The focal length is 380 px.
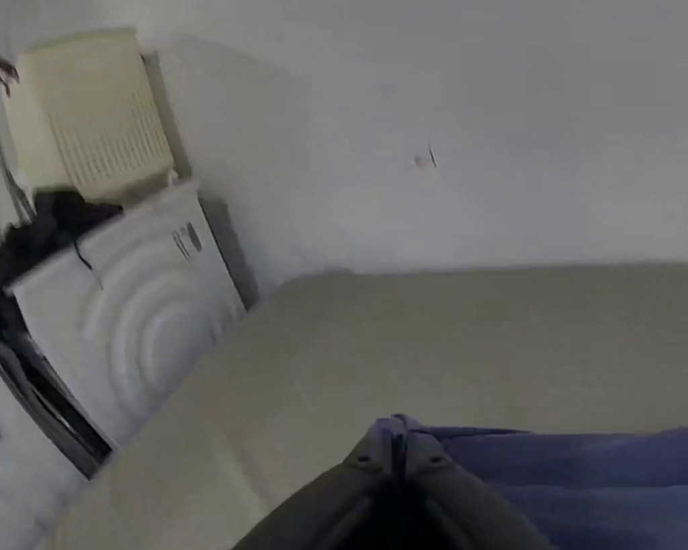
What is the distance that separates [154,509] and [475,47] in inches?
40.25

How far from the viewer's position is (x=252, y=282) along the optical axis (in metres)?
1.18

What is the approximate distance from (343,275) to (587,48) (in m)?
0.79

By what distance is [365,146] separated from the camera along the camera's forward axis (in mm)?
830

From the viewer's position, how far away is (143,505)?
0.53 m

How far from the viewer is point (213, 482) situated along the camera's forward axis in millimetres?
547

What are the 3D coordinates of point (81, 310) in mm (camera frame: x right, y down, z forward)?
(-535, 69, 663)

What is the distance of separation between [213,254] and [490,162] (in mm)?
740

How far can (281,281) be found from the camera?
112.8cm

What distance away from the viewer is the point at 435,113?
0.73 meters

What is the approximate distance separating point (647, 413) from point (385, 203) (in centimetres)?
68.2

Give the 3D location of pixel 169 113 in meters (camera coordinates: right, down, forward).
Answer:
(-0.541, -0.485, 1.029)

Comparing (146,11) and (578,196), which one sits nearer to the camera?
(578,196)

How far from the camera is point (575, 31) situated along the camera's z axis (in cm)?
52.9

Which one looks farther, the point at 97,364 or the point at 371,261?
the point at 371,261

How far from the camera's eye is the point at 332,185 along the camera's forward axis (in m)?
0.91

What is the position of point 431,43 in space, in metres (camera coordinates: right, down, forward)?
(0.161, -0.470, 0.664)

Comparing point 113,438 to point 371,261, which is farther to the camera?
point 371,261

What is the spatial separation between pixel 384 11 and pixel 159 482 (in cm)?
100.2

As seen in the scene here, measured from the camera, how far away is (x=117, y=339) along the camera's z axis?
73.0 centimetres

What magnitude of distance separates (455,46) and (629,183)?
45.0 cm
